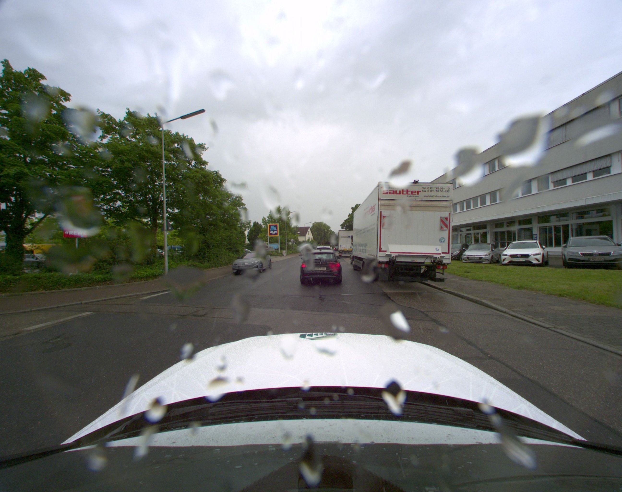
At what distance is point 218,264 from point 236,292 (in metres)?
11.8

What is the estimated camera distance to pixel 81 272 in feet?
32.7

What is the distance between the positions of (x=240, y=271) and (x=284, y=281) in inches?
225

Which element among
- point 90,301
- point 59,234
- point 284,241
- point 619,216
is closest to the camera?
point 90,301

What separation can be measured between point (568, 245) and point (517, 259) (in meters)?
2.11

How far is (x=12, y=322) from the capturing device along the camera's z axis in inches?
206

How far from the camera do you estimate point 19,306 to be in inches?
275

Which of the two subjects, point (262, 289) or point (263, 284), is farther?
point (263, 284)

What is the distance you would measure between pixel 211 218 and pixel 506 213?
29348 millimetres

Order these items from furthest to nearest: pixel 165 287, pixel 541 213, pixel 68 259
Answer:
pixel 541 213, pixel 68 259, pixel 165 287

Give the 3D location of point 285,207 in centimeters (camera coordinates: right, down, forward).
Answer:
(-713, -882, 5583)

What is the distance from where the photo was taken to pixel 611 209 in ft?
54.0

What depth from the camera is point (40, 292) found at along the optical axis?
8.85 metres

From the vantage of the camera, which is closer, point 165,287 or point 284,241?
point 165,287

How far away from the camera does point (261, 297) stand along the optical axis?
294 inches

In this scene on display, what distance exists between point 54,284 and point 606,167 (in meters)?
32.7

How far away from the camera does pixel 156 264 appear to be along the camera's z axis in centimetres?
1346

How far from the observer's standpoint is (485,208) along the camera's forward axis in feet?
93.5

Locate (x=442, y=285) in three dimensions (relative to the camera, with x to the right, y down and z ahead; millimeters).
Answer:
(4850, 1547, 8877)

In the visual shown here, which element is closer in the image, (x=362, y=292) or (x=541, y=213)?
(x=362, y=292)

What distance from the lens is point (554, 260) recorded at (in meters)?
16.5

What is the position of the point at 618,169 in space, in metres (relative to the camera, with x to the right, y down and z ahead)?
(20.92, -5.16, 16.09)

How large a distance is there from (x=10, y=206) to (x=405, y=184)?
18957mm
